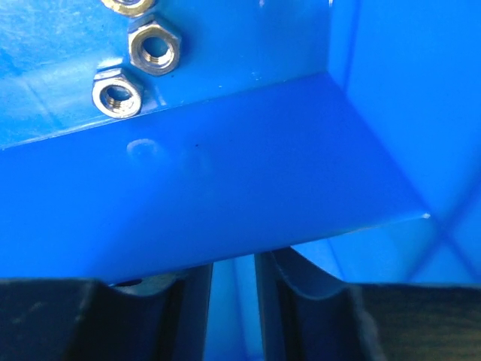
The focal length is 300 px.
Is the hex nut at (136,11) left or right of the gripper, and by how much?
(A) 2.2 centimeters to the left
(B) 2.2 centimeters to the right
A
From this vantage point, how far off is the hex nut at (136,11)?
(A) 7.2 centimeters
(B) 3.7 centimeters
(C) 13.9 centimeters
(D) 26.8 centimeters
A
